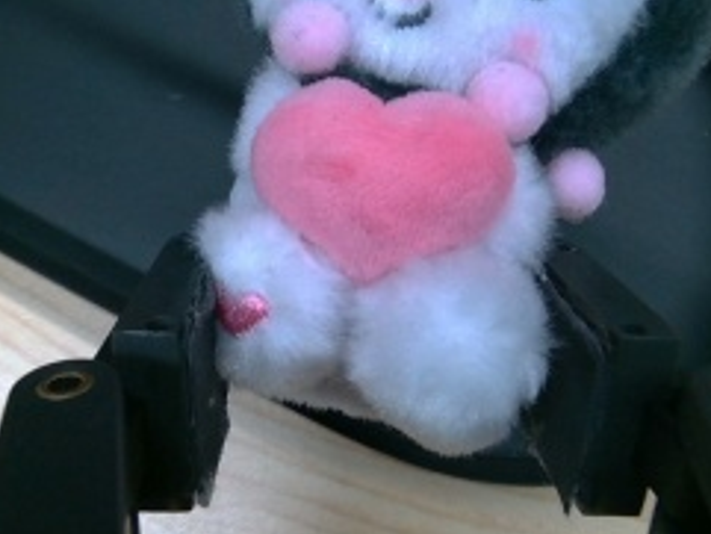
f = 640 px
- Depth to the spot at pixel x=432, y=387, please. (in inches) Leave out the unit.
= 2.7
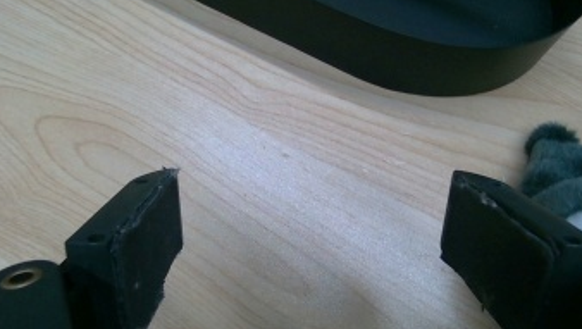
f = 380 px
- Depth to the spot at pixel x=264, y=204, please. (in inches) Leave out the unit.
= 5.5
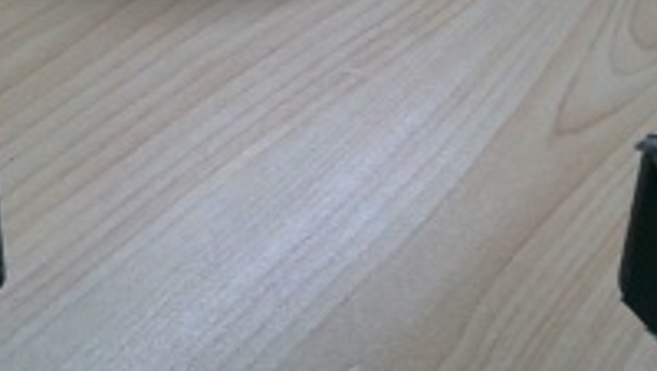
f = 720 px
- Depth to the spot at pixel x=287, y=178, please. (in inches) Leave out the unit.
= 6.8
